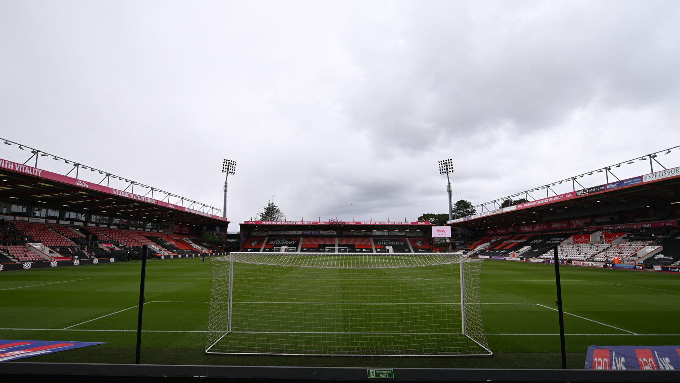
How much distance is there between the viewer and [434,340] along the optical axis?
231 inches

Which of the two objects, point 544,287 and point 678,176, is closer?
point 544,287

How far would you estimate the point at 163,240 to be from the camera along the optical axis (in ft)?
131

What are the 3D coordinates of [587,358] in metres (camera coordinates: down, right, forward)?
(2.73, 4.06, 4.89)

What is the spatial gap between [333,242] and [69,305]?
40568 mm

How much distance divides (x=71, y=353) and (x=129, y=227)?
42.1 m

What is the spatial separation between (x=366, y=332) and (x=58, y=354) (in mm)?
5406

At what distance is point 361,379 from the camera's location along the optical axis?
133 inches

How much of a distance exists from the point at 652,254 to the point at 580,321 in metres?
23.8

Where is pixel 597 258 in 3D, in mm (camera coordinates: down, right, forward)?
(5770, 22078, 25562)

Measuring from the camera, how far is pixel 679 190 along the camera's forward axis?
21797mm

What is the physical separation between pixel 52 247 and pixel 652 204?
169ft

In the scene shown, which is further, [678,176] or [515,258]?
[515,258]

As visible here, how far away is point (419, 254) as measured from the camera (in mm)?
9227

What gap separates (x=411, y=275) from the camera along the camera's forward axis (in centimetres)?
1678

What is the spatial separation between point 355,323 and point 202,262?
79.3 feet

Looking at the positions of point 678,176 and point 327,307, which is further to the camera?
point 678,176

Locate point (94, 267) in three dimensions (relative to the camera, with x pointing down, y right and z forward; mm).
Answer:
(5468, -17622, 21391)

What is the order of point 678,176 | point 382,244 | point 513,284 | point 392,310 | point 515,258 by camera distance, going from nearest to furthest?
point 392,310, point 513,284, point 678,176, point 515,258, point 382,244

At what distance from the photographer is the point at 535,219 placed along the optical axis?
39500 millimetres

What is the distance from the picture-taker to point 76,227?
1259 inches

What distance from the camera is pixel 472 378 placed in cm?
337

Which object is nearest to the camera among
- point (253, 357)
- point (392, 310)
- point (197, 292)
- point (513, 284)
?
point (253, 357)
